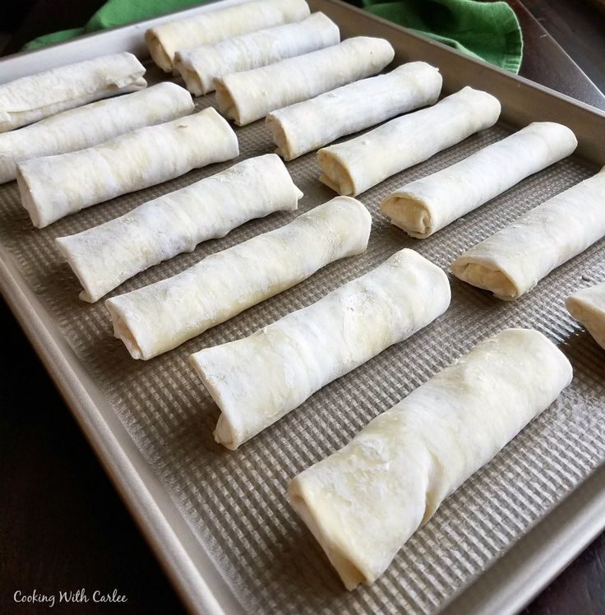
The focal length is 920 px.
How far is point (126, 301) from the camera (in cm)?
35.4
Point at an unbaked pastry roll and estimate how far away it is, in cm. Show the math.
Pixel: (426, 450)
Opposite edges: (320, 541), (551, 344)
Span in pixels = √((551 - 320)² + (541 - 344)²) = 304 px
Physical span ≈ 10.2 cm
Distance = focal length × physical span / span in pixels = 920 × 10.2 / 304 = 30.9 cm
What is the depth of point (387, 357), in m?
0.366
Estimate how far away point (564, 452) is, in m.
0.331
